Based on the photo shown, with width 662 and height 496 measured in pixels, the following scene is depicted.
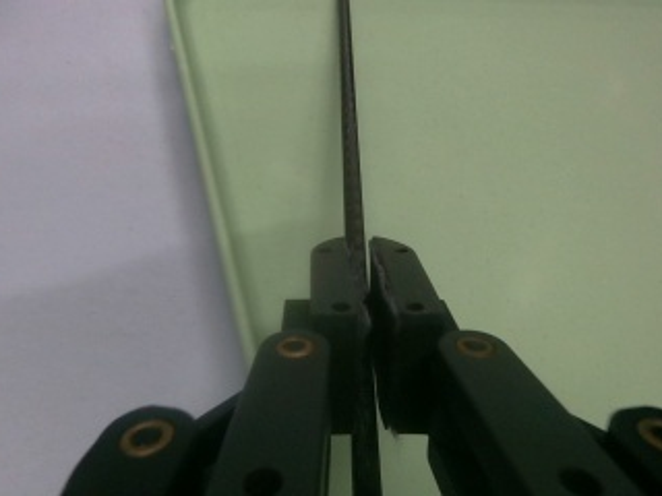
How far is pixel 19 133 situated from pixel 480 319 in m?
0.151

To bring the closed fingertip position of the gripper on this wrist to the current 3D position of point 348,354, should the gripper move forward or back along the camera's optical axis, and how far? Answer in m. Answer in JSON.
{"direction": "back", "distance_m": 0.036}

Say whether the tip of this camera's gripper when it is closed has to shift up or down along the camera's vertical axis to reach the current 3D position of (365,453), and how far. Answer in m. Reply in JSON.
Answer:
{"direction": "down", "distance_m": 0.029}

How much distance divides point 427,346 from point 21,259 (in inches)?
4.14

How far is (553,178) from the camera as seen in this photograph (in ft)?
0.594

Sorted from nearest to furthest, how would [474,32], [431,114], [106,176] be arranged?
[106,176] → [431,114] → [474,32]

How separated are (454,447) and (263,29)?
0.157m

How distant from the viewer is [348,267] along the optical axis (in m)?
0.093

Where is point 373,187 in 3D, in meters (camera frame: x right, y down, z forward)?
(0.014, -0.021, 0.153)

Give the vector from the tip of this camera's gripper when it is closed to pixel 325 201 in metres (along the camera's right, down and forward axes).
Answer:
(-0.008, -0.023, 0.032)

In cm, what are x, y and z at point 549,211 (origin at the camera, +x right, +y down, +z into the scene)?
(8.3, -1.4, 17.3)

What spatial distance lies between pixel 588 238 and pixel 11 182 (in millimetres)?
195

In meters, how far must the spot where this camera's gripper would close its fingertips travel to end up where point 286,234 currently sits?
0.032

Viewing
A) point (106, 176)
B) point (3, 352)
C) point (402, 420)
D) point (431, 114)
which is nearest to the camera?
point (402, 420)

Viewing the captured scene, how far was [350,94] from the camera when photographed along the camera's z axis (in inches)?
6.37

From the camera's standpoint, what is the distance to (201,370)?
0.382 ft

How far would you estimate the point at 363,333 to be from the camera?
8.2cm

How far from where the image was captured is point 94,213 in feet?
0.409

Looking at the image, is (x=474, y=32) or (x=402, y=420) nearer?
(x=402, y=420)

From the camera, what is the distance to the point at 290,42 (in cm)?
17.0

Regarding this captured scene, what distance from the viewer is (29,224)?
0.388 feet

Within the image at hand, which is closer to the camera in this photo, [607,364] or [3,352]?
[3,352]

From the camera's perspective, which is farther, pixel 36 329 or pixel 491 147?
pixel 491 147

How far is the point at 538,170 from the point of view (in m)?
0.180

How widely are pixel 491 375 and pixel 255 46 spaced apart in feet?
0.471

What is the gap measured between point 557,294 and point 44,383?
0.158m

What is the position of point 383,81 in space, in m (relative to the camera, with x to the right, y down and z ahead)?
(0.020, -0.065, 0.175)
